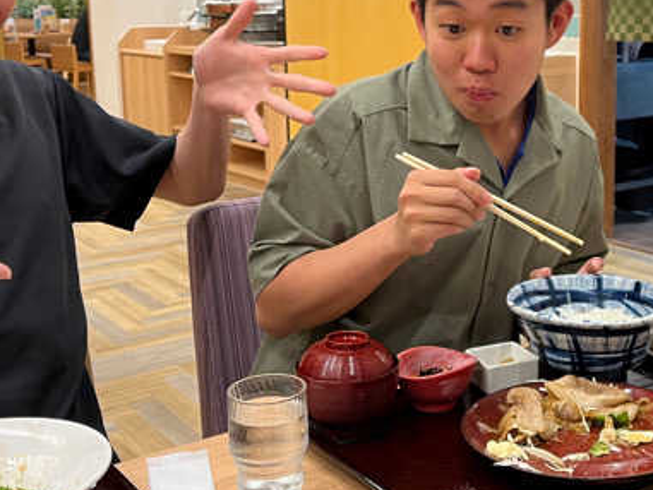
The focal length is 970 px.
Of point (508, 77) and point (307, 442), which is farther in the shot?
point (508, 77)

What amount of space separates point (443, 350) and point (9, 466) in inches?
22.0

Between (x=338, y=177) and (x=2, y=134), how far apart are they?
1.74 ft

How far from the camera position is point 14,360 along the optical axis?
155 cm

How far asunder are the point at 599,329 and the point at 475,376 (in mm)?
192

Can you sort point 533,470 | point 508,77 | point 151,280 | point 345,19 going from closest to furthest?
point 533,470, point 508,77, point 151,280, point 345,19

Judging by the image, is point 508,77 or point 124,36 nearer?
point 508,77

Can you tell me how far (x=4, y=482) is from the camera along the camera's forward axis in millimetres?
1091

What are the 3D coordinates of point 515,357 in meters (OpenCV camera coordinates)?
(0.27, 0.16, 1.37)

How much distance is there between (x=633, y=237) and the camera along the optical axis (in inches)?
207

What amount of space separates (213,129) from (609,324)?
2.56 feet

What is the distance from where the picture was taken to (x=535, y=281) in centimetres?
149

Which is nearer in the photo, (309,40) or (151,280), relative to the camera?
(151,280)

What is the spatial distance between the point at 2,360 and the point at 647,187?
4945 mm

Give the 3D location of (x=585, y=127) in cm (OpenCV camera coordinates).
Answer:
(50, -23, 182)

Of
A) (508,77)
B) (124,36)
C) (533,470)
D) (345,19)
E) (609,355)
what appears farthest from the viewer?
(124,36)

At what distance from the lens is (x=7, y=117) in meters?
1.64

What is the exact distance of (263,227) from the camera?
5.25 feet

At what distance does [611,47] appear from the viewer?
196 inches

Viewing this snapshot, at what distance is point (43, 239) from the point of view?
1.62 metres

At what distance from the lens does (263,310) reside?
61.6 inches

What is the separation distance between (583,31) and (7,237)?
392 centimetres

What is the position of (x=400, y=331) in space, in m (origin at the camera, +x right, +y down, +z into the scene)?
(0.12, 0.14, 1.64)
